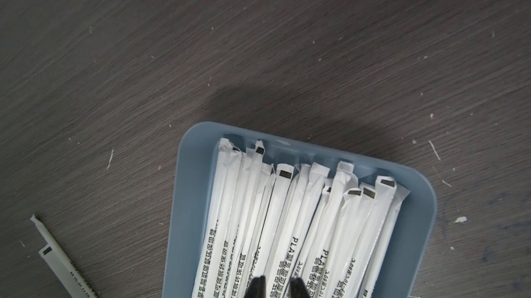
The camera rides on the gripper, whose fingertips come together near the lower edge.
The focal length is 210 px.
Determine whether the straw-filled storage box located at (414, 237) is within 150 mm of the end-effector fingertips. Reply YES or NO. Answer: YES
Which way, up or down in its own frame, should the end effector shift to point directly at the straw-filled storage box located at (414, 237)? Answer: down
